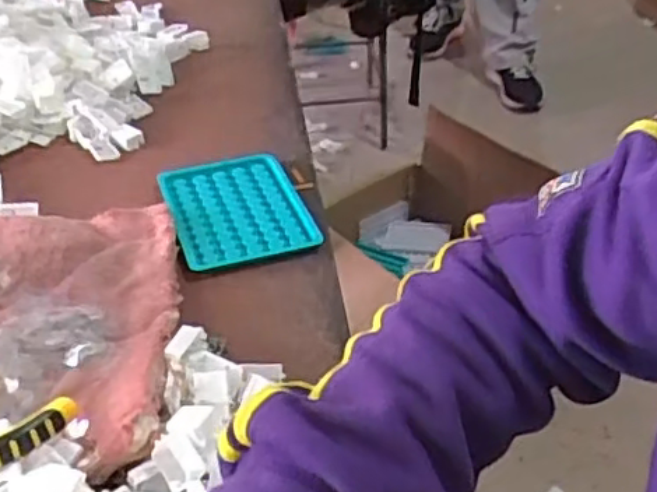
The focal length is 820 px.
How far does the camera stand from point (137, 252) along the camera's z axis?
0.571 m

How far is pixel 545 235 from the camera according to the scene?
0.366m

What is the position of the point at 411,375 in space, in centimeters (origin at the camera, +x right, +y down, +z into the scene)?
(3.5, 5.5, 34.8)

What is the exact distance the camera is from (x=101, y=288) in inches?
21.13

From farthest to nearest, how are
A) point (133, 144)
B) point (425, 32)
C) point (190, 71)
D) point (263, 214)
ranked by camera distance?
1. point (425, 32)
2. point (190, 71)
3. point (133, 144)
4. point (263, 214)

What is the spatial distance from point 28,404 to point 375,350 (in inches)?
8.61

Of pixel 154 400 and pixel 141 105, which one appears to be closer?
pixel 154 400

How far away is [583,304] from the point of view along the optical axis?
35.6cm

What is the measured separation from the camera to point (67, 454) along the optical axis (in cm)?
42.2

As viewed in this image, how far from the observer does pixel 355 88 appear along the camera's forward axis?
2556 millimetres

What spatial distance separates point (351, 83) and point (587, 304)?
7.284 feet

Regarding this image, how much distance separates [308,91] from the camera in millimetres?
2512

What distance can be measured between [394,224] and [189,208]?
1135 millimetres

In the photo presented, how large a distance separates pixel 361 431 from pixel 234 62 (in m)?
0.597

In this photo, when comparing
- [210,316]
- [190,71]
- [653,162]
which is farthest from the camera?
[190,71]

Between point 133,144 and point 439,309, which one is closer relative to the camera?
point 439,309

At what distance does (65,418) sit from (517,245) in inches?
9.63

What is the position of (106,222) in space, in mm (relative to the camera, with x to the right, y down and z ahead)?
(-159, -16, 595)

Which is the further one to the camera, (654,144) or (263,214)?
(263,214)

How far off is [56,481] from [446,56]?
7.675ft

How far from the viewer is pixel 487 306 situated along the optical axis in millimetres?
368

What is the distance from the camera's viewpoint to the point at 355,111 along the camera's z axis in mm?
2260

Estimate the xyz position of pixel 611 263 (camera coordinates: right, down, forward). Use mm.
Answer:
(116, 7, 334)
